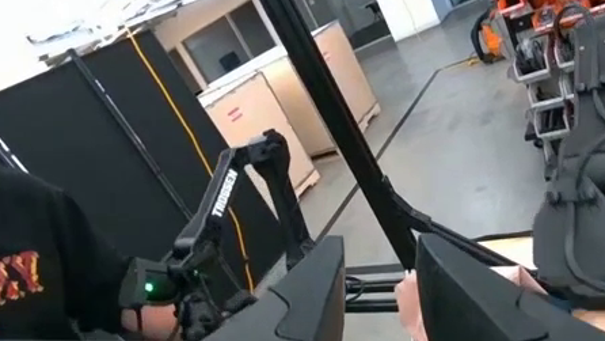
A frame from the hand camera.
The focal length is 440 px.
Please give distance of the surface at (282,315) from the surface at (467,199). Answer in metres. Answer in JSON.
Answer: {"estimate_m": 2.79}
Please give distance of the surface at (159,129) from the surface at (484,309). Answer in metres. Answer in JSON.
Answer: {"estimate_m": 2.68}
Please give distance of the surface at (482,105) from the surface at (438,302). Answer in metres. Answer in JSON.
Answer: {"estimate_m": 4.01}
